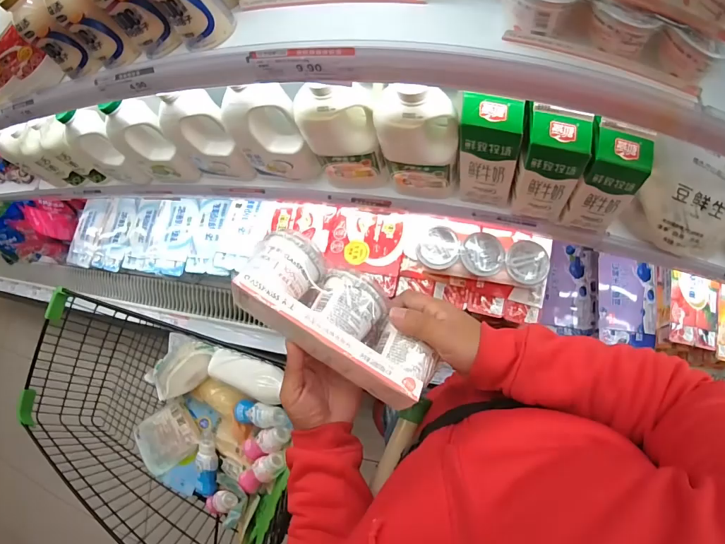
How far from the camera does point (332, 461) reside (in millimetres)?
414

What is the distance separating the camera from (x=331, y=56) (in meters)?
0.366

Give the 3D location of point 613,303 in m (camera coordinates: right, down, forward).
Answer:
(0.505, 0.046, 0.772)

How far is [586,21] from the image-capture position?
29.1cm

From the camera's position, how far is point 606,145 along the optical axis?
42.4 centimetres

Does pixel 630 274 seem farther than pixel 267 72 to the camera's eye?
Yes

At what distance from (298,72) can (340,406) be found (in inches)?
13.40

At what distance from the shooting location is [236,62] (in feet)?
1.281

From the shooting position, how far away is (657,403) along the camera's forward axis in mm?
306

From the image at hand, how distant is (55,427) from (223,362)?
49.4cm

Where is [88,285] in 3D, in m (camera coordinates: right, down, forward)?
(-0.821, 0.015, 1.133)

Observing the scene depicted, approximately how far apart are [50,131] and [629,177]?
0.907 metres

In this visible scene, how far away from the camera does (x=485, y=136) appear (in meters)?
0.475

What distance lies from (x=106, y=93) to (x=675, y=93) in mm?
614

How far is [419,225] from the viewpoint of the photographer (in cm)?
74.6

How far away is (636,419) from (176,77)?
56.4 centimetres

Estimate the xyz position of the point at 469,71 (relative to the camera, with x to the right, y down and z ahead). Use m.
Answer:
(0.102, -0.193, 0.377)

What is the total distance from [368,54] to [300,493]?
43.9cm

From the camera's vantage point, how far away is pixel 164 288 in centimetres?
112.3
